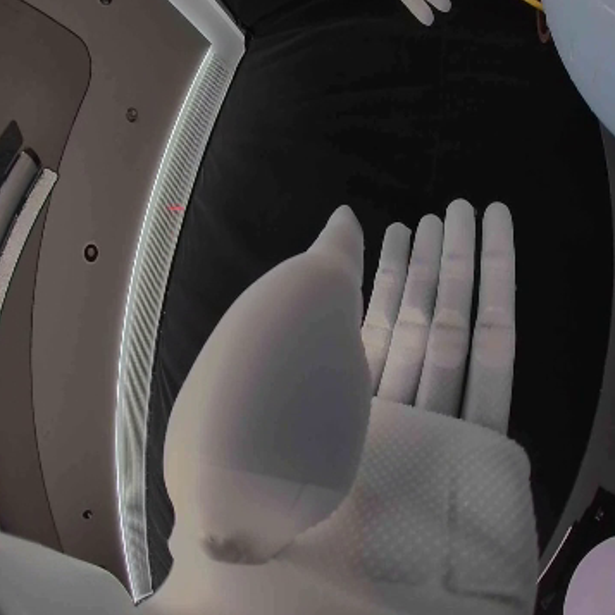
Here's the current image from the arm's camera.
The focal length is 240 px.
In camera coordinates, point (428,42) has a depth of 55.9 cm.
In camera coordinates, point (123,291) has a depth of 103.9 cm.
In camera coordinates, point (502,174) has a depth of 45.0 cm.
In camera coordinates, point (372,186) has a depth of 65.4 cm.
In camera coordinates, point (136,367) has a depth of 116.9 cm.
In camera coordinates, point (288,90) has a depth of 89.5 cm.
